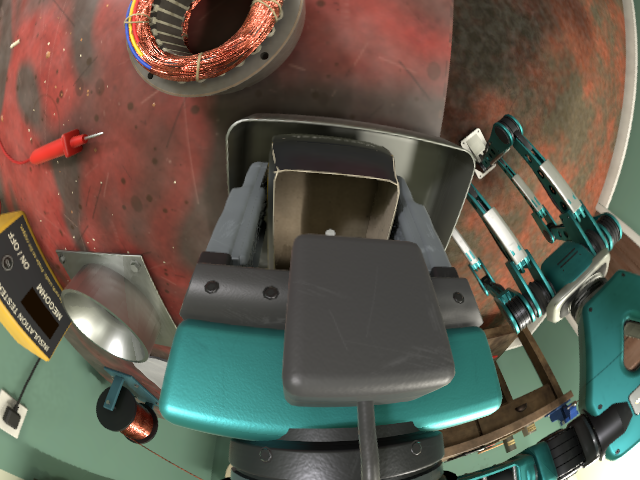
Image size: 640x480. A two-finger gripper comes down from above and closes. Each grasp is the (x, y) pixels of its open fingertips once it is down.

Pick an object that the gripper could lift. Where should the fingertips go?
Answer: [[84, 119], [95, 151]]

